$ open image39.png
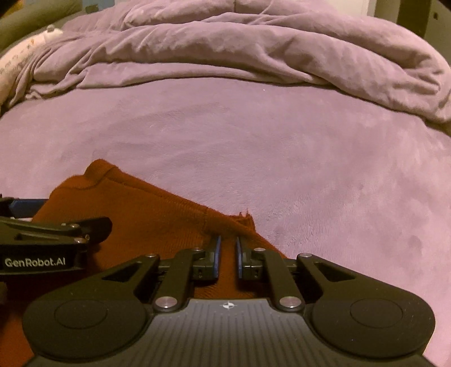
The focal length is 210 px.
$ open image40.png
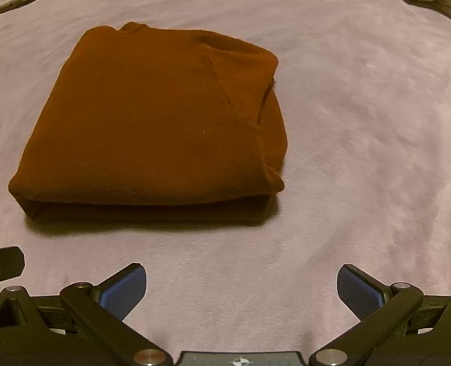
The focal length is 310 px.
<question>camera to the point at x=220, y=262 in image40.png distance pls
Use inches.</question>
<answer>roughly 8.9 in</answer>
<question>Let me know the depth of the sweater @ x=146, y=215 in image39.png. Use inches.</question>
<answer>roughly 5.1 in</answer>
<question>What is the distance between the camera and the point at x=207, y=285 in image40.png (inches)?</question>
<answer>roughly 8.6 in</answer>
